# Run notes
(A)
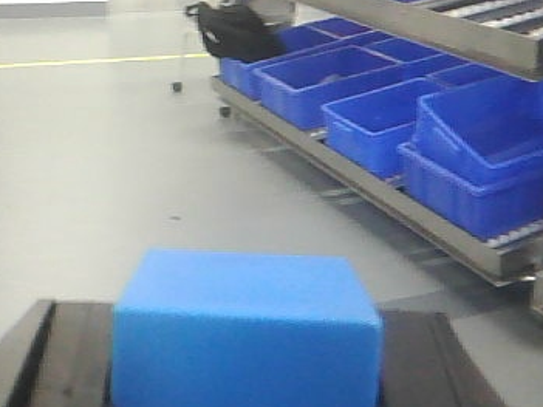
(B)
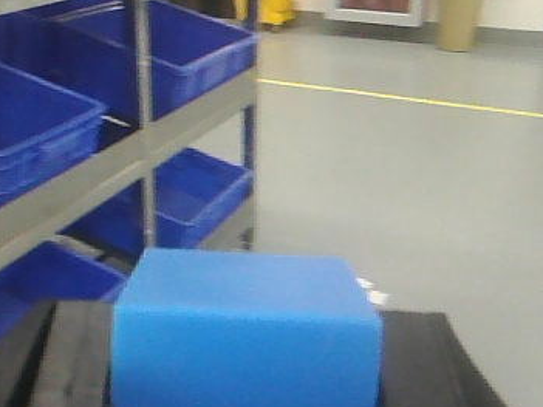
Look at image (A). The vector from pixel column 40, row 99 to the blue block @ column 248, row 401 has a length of 3.7 m.
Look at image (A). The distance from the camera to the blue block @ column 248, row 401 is 0.1 m.
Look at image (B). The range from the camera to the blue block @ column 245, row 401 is 0.1 m.
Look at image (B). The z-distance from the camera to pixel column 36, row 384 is 0.1 m.
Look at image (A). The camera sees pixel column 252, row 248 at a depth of 2.3 m.
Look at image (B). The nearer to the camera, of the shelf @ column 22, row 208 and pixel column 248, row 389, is pixel column 248, row 389.
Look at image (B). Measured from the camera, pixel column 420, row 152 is 3.6 m away.
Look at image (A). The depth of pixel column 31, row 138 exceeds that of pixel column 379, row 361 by 3.0 m.
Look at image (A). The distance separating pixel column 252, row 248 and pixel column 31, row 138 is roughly 1.3 m.
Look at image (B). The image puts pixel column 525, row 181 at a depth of 3.3 m.
